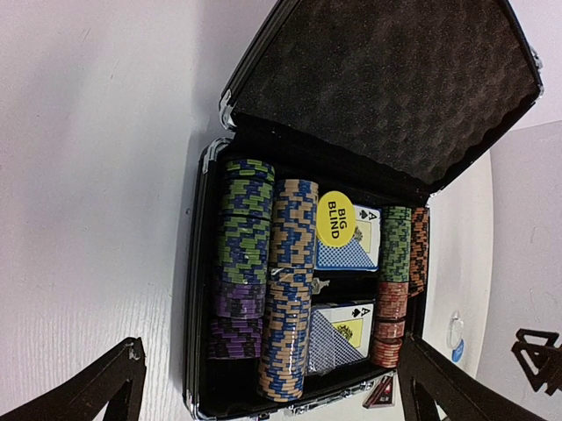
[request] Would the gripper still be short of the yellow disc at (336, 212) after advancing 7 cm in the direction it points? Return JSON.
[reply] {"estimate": true}
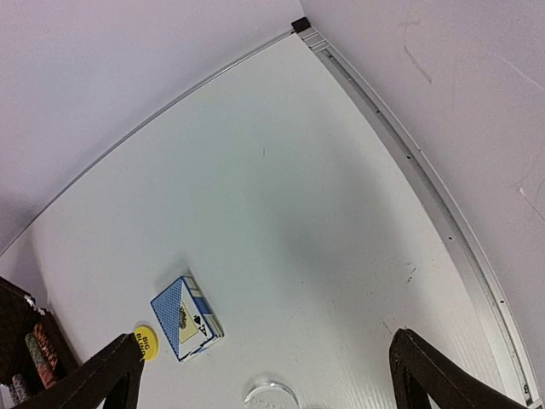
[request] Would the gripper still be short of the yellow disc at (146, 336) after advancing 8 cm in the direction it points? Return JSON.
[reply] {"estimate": true}
